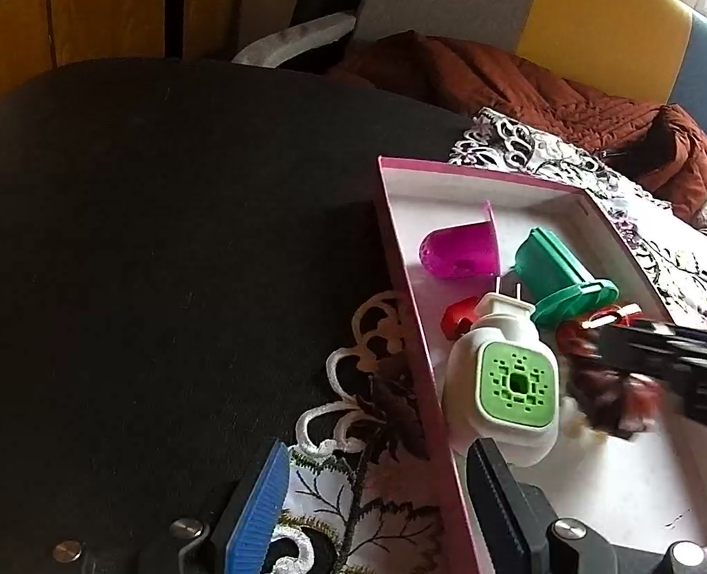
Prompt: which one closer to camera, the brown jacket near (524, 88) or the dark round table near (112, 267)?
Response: the dark round table

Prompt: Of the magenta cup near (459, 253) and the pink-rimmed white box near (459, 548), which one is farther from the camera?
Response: the magenta cup

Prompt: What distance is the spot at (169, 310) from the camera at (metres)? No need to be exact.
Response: 0.22 m

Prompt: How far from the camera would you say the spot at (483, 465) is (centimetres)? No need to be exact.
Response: 10 cm

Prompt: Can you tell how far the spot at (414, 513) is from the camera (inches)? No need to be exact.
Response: 6 in

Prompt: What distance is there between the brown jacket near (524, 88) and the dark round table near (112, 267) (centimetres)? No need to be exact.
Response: 73 cm

